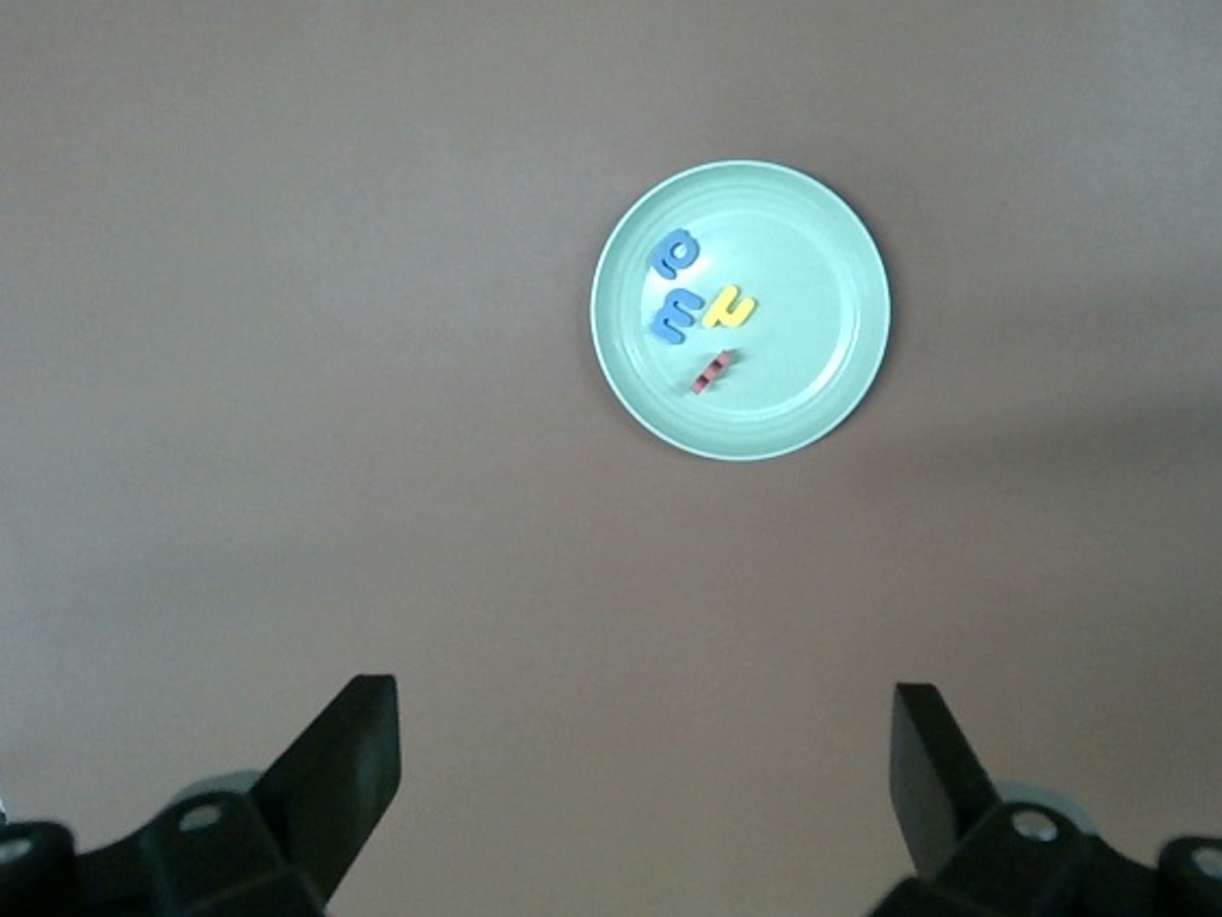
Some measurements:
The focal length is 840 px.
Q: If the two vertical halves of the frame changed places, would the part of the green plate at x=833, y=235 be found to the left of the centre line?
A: Yes
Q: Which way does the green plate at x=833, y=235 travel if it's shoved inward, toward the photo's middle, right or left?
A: Left
